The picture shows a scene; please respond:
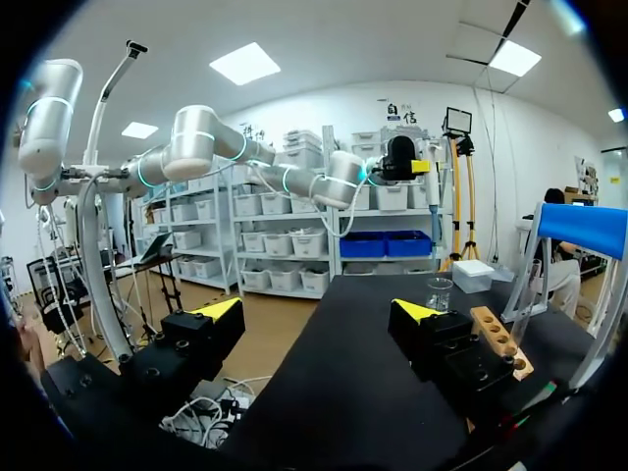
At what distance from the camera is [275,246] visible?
2067mm

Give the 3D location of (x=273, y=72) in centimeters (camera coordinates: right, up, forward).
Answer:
(-50.7, 177.5, 181.4)

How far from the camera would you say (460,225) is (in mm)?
2013

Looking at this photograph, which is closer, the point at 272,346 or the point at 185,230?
the point at 272,346

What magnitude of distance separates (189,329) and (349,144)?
8.277 feet

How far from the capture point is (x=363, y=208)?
189.9 centimetres

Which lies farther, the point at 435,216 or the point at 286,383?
the point at 435,216

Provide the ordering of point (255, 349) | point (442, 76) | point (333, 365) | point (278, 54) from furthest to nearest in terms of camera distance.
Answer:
1. point (442, 76)
2. point (278, 54)
3. point (255, 349)
4. point (333, 365)

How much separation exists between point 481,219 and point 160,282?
4807 mm

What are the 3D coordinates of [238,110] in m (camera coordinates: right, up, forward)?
(-1.245, 1.866, 2.710)

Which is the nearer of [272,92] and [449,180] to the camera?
[449,180]

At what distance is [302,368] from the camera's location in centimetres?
29.7

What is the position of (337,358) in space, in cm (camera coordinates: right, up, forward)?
(3.4, -23.4, 32.0)

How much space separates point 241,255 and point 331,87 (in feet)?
7.947

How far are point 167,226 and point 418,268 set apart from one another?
388.2cm

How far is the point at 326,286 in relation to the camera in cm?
208.3

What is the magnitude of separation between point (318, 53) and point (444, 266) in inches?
96.76

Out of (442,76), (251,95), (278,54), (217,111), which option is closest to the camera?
(278,54)

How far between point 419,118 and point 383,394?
2.669 meters

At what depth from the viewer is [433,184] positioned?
0.360m

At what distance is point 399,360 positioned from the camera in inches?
11.37

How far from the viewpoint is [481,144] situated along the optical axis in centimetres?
183.2

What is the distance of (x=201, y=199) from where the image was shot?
2.913m
